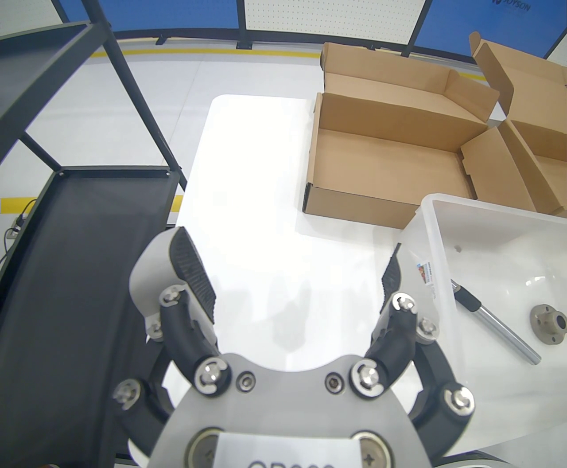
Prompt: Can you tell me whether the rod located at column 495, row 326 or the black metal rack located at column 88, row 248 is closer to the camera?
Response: Of the rod located at column 495, row 326 and the black metal rack located at column 88, row 248, the camera is closer to the rod.

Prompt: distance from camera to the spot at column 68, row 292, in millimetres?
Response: The spot at column 68, row 292 is at a depth of 448 millimetres.

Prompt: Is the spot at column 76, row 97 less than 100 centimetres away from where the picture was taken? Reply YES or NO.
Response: NO

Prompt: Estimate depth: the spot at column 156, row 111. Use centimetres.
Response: From the viewpoint of this photo, the spot at column 156, row 111 is 145.0 centimetres away.

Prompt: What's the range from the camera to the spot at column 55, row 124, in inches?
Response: Looking through the camera, the spot at column 55, row 124 is about 55.0 inches away.

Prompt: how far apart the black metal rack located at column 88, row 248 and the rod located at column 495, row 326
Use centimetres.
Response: Measured in 3D, the distance from the black metal rack located at column 88, row 248 to the rod located at column 495, row 326 is 81.3 centimetres.

